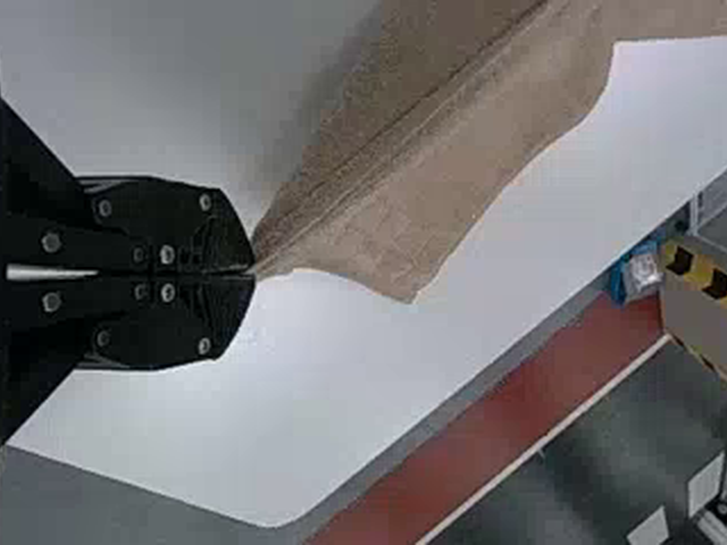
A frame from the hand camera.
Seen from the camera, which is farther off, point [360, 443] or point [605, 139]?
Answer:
point [360, 443]
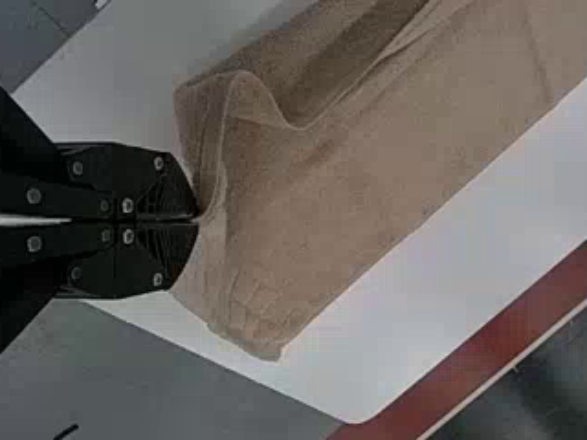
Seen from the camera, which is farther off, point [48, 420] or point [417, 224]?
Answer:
point [48, 420]
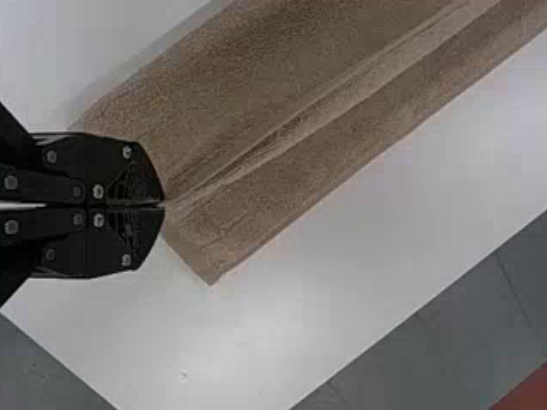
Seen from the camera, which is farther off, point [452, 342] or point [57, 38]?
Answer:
point [452, 342]
